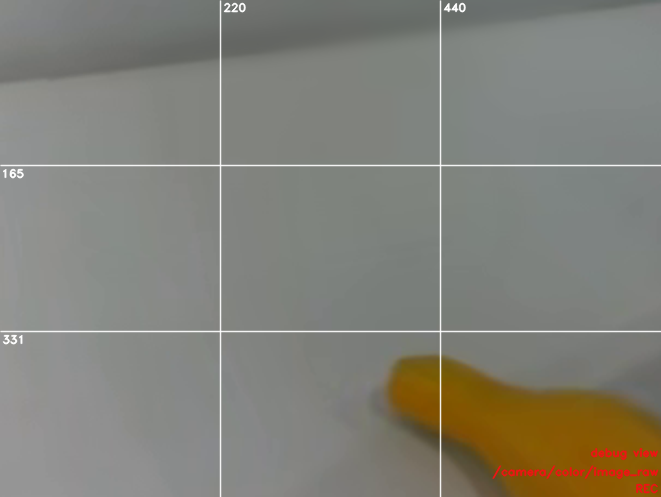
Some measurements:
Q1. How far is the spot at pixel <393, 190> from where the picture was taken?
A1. 37.0 cm.

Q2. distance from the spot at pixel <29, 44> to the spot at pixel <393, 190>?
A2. 12.0 cm.

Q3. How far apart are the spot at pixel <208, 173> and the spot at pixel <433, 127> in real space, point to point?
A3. 7.4 cm.

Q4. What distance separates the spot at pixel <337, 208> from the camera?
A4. 36.0 cm.

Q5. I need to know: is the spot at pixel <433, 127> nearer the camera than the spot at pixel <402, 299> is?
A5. No.

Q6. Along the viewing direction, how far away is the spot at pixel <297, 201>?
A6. 36.0 cm.

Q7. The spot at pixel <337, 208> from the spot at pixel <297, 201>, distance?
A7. 1.1 cm.

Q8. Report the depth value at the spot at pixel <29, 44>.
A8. 39.8 cm.

